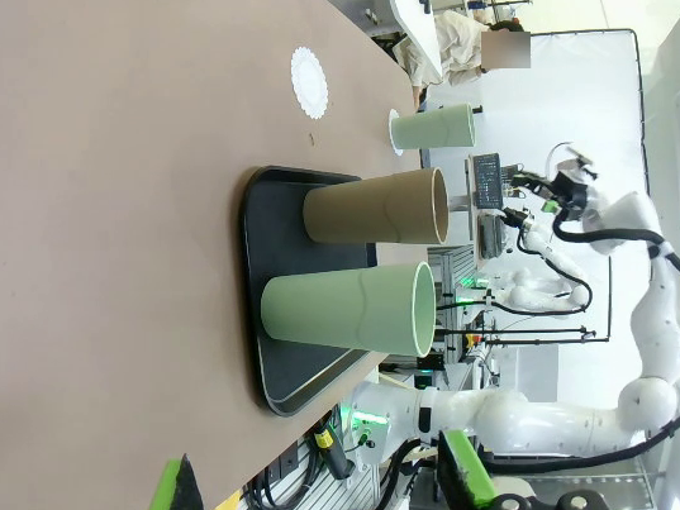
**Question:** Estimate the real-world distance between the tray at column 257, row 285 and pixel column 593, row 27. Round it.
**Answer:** 358cm

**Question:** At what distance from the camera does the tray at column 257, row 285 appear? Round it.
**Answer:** 45cm

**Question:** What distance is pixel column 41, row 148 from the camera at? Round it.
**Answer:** 23cm

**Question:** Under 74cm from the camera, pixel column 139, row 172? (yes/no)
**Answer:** yes

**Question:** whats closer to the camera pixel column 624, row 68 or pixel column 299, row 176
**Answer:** pixel column 299, row 176

